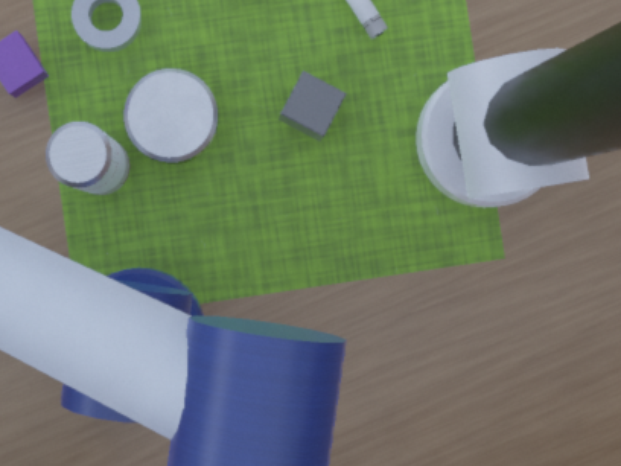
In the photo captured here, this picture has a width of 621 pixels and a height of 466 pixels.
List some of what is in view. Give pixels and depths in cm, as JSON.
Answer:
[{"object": "can", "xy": [171, 116], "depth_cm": 84.0}, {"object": "block", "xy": [15, 64], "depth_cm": 83.8}]

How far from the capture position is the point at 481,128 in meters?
0.760

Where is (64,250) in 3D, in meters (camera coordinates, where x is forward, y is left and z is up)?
(0.868, 0.230, -0.016)

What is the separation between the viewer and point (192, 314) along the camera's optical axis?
2.759 feet

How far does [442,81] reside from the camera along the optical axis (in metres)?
0.895

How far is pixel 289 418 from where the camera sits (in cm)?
51.4

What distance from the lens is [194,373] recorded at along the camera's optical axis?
52.8 centimetres

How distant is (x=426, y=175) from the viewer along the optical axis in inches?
35.18

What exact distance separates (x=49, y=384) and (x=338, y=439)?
0.902 ft

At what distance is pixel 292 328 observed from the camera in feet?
1.918

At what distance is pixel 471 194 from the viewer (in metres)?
0.785

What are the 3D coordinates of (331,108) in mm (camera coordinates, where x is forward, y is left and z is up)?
(843, -18, 111)
